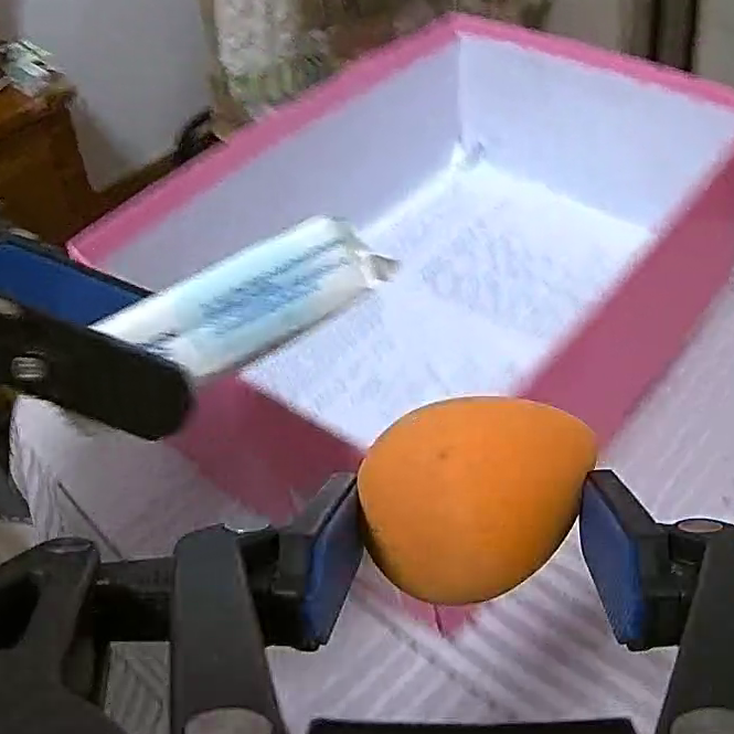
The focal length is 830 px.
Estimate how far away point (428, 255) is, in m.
0.470
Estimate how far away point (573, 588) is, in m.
0.313
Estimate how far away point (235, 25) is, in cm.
101.2
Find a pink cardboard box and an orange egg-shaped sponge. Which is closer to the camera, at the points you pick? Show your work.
Pink cardboard box: pixel (557, 198), depth: about 50.4 cm
Orange egg-shaped sponge: pixel (466, 487), depth: about 14.3 cm
Comparison: 14.3 < 50.4
Answer: orange egg-shaped sponge
